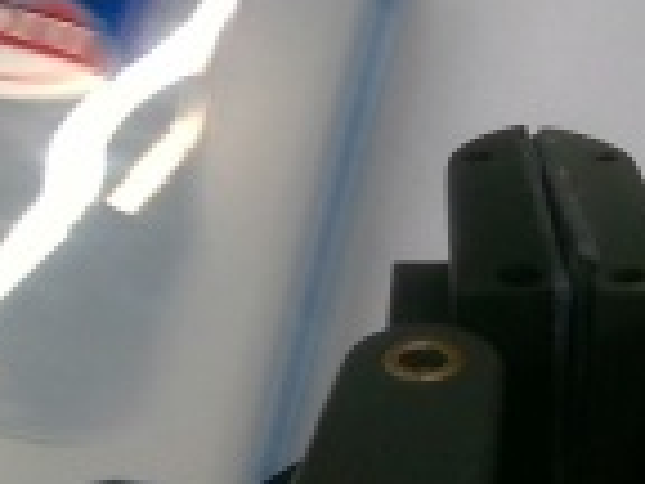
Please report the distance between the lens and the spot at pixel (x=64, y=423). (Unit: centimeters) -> About 18.9 cm from the camera.
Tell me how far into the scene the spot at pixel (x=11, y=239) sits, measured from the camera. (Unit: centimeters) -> About 20.3 cm from the camera.
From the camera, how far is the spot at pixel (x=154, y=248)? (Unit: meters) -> The depth is 0.207 m.
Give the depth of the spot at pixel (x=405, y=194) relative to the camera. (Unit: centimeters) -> Looks like 22.2 cm.
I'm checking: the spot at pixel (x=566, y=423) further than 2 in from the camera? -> yes
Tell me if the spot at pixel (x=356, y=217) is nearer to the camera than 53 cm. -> yes
